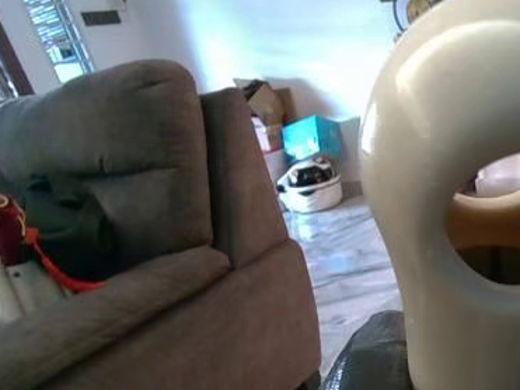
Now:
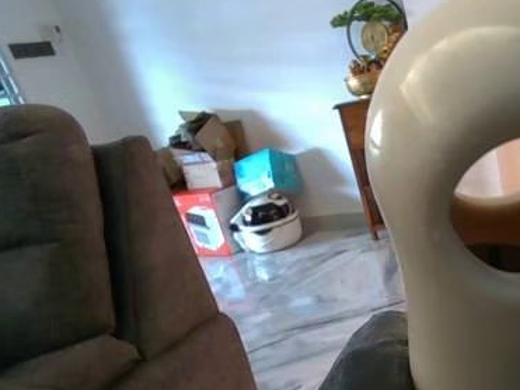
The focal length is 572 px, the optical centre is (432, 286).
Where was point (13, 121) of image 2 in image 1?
[148, 71]
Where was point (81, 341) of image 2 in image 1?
[189, 248]
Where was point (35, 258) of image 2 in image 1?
[159, 180]
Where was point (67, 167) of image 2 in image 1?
[184, 109]
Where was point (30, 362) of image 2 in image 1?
[152, 261]
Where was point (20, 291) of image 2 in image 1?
[147, 205]
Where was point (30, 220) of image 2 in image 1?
[156, 150]
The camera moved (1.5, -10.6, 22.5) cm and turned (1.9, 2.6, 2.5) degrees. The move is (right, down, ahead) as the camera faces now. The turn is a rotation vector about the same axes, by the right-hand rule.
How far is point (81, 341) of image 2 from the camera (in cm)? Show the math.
Match in image 1: (189, 248)
Lens distortion: small
Corrected for the turn = (189, 248) rotated by (-1.9, -2.6, -2.5) degrees = (157, 278)
Disparity in x = 157 − 81 = 76 px
Pixels from centre = 157 − 432 = -275 px
Depth = (focal length × move right − pixels from centre × move ahead) / disparity = (572 × 1.5 − (-275) × 22.5) / 76 = (858 − (-6187.5)) / 76 = 7045.5 / 76 = 92.7 cm
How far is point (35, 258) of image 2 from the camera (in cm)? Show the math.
Match in image 1: (159, 180)
Lens distortion: small
Corrected for the turn = (159, 180) rotated by (-1.9, -2.6, -2.5) degrees = (124, 210)
Disparity in x = 124 − 35 = 89 px
Pixels from centre = 124 − 432 = -308 px
Depth = (focal length × move right − pixels from centre × move ahead) / disparity = (572 × 1.5 − (-308) × 22.5) / 89 = (858 − (-6930)) / 89 = 7788 / 89 = 87.5 cm
